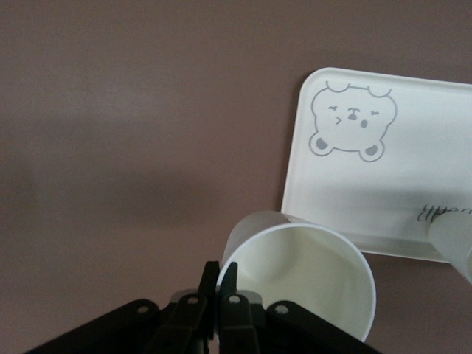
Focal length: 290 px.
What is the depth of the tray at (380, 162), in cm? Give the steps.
Physical size ≈ 22.3 cm
Edges: (371, 252), (393, 76)
Size in the image = √((393 − 371)² + (252 − 76)²) = 177 px
Distance from the camera = focal length × physical size ÷ size in the image = 290 × 22.3 ÷ 177 = 36.5 cm
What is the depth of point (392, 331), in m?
0.407
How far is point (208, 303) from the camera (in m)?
0.122
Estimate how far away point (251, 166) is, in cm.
36.7
